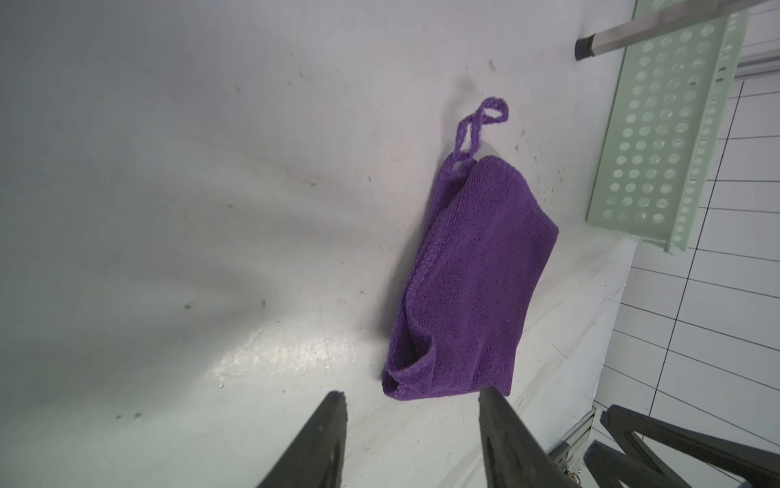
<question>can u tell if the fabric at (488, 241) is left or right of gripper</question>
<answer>right</answer>
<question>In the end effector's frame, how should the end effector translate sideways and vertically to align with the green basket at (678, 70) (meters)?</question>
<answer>right 0.285 m, up 0.111 m</answer>
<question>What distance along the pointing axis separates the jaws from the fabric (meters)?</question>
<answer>0.116 m</answer>
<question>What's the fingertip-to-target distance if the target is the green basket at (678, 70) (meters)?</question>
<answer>0.402 m</answer>
